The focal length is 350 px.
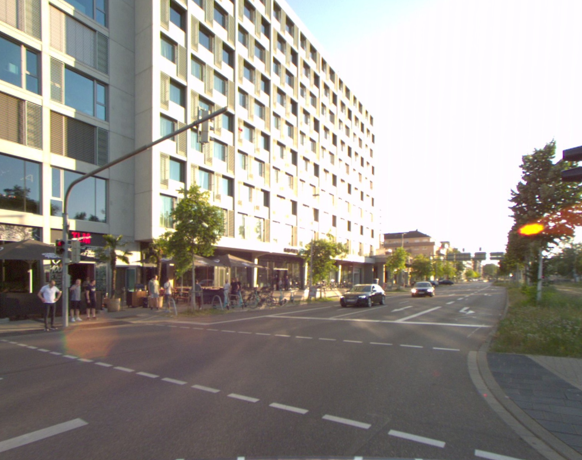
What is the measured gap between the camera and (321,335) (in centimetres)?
1047

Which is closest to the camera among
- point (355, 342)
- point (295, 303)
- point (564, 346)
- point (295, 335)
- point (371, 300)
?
point (564, 346)

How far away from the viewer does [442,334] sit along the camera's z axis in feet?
35.4

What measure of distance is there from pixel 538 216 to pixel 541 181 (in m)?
1.86

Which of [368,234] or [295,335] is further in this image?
[368,234]

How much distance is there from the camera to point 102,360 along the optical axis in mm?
6931

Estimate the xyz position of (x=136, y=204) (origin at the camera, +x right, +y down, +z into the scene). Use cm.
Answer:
(-1100, -182, 2380)

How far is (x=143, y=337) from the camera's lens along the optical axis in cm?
1025

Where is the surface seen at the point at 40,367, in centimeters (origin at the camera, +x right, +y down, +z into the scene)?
(-526, 282, 629)

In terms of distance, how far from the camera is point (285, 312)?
1903 cm

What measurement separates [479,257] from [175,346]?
8266cm

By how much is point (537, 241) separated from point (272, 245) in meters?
22.0

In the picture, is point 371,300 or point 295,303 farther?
point 295,303

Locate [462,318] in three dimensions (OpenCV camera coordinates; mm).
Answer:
(7089, 3811, 15417)

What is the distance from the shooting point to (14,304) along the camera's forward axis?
12009mm

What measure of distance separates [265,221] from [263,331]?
75.1 feet

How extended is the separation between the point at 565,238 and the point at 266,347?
16518 mm

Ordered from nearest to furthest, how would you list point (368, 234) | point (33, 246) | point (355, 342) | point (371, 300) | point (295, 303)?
point (355, 342)
point (33, 246)
point (371, 300)
point (295, 303)
point (368, 234)

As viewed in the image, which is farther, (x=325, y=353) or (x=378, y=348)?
(x=378, y=348)

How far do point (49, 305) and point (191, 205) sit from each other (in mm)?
8403

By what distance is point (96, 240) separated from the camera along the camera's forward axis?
69.6 ft

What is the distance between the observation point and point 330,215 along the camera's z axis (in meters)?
49.5

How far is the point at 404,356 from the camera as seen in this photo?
764 cm
